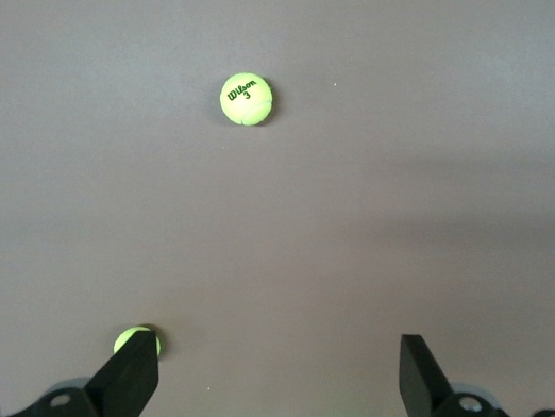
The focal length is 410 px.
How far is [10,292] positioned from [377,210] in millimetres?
609

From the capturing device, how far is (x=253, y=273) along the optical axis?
2.145 ft

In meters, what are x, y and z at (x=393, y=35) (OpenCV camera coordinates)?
(0.161, -0.239, 0.555)

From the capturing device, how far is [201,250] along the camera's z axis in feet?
2.144

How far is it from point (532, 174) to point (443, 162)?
0.132m

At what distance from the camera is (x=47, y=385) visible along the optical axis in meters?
0.737

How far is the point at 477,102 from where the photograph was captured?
562 mm

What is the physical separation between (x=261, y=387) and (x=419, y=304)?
0.298m

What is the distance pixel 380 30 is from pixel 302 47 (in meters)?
0.110

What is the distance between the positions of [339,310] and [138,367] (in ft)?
1.786

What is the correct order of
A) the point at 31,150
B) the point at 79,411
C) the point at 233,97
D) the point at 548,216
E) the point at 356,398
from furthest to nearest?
1. the point at 356,398
2. the point at 31,150
3. the point at 548,216
4. the point at 233,97
5. the point at 79,411

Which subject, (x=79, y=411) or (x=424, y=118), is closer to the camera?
(x=79, y=411)

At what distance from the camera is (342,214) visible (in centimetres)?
61.9

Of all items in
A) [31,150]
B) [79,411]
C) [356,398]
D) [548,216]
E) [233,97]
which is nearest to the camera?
[79,411]

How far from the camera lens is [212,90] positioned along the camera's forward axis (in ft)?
1.958

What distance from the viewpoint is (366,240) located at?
62.4 cm

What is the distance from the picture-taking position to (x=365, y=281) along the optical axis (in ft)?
2.095

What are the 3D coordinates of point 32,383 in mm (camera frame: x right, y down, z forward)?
(-420, 301, 739)

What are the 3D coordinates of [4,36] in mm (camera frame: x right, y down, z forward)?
(-389, -246, 608)

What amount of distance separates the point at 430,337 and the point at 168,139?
1.678 feet

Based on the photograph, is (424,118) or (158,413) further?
(158,413)

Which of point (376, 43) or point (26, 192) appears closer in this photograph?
point (376, 43)

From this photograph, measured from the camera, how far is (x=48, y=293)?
27.39 inches
